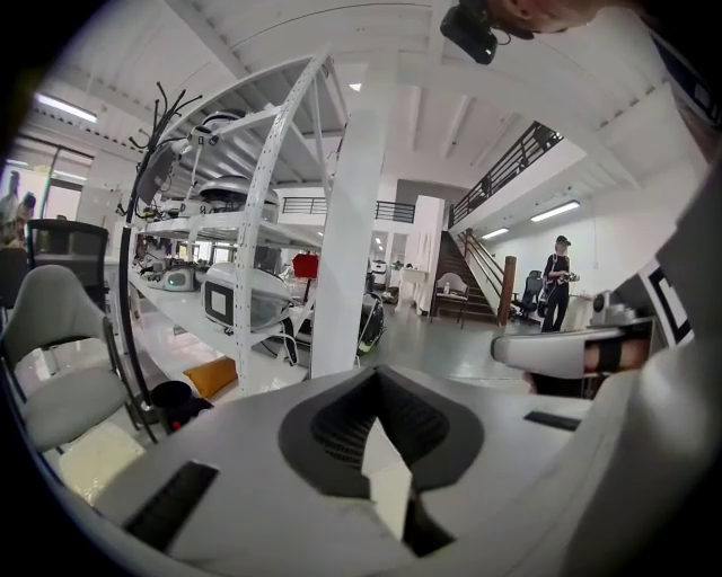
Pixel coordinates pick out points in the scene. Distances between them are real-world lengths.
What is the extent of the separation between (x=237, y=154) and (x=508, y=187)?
163.70 inches

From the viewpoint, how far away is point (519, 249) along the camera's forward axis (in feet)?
11.039

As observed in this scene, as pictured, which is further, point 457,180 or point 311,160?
point 457,180

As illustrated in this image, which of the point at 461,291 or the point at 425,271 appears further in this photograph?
the point at 425,271

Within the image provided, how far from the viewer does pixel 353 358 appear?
98.5 cm

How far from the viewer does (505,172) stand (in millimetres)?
2857

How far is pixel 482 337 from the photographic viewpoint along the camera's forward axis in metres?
1.804

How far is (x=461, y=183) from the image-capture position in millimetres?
5676

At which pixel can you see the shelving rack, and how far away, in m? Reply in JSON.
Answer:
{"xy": [254, 224], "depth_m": 0.408}

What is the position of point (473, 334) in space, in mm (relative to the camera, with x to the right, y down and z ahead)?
(1320, 643, 1938)

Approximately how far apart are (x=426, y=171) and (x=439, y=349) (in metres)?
6.877

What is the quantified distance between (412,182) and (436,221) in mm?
4747

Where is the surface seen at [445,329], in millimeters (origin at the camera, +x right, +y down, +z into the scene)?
(950, 578, 2013)

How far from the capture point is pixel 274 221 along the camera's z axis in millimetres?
782

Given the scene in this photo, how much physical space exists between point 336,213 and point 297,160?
0.349m

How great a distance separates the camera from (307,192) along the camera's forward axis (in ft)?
20.003

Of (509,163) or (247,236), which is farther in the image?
(509,163)

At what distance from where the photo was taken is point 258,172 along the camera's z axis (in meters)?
0.387
